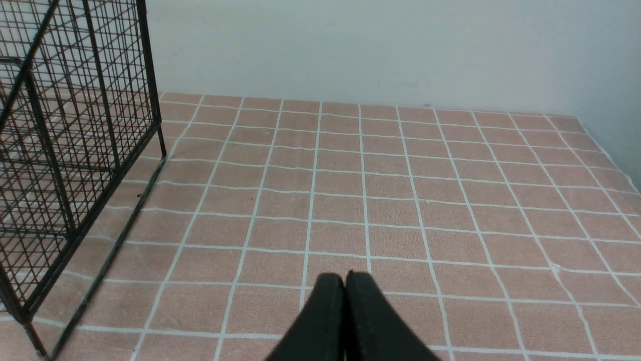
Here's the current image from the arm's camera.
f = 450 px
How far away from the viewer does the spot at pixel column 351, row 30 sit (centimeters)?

57.9

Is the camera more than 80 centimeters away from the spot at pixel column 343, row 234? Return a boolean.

False

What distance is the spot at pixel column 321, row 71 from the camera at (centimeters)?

61.2

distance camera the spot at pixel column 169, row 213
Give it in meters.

0.427

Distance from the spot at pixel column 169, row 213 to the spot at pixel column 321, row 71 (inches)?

11.6

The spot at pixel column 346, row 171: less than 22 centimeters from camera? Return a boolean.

False

